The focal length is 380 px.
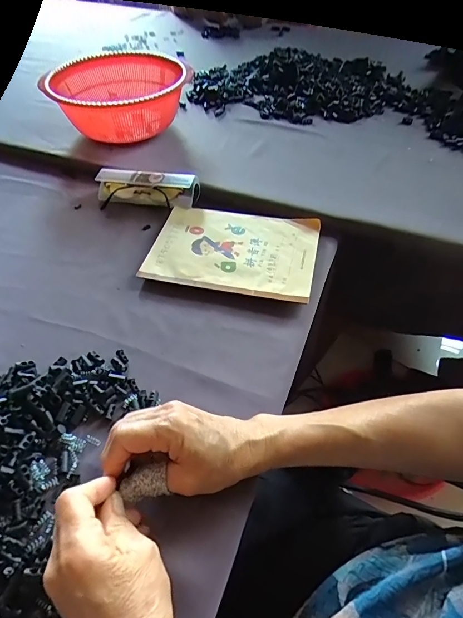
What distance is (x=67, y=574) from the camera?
0.685 feet

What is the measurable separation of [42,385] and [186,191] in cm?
33.4

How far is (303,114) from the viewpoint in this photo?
717 millimetres

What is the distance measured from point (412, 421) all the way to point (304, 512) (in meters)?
0.158

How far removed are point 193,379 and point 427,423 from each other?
0.701 ft

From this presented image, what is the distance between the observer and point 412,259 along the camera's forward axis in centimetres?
51.1

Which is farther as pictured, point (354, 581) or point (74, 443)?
point (74, 443)

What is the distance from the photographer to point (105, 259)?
50.2 centimetres

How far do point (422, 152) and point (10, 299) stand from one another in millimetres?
665

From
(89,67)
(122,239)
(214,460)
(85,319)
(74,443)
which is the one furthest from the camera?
(89,67)

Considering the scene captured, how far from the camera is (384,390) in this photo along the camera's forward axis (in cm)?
75.4

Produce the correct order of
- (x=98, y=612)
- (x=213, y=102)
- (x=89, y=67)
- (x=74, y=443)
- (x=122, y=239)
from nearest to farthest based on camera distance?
(x=98, y=612) < (x=74, y=443) < (x=122, y=239) < (x=89, y=67) < (x=213, y=102)

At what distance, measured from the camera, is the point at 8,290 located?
465 mm

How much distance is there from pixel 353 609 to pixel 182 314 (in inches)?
11.89

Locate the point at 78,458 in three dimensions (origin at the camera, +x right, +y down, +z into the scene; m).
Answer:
(-0.135, 0.132, 0.332)

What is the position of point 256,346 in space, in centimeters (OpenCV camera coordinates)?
(2.7, 4.1, 40.7)

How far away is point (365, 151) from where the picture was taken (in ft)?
2.143

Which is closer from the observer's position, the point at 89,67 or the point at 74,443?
the point at 74,443

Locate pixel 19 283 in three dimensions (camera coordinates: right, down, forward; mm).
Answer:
(-265, -32, 471)

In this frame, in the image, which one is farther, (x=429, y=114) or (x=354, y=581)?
(x=429, y=114)

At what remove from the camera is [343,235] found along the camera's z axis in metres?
0.521

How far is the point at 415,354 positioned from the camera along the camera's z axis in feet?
3.358

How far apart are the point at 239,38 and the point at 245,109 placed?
0.553m
